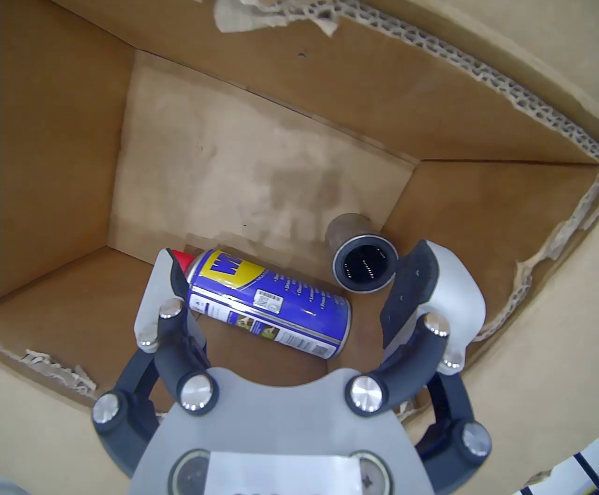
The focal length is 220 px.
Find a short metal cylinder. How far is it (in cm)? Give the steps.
Position in the image: (365, 260)
Edges: (332, 258), (392, 245)
Size in pixels = √((392 - 332)² + (258 - 245)²) = 61 px
Physical size ≈ 4.8 cm
Depth = focal length × physical size / size in pixels = 220 × 4.8 / 61 = 17.3 cm
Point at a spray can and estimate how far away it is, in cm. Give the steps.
Position in the image: (275, 306)
Edges: (246, 329), (269, 270)
Size in pixels = √((269 - 246)² + (329 - 270)²) = 63 px
Physical size ≈ 6.1 cm
Depth = focal length × physical size / size in pixels = 220 × 6.1 / 63 = 21.3 cm
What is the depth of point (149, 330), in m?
0.081
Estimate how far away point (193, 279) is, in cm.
20.7
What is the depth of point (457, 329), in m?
0.078
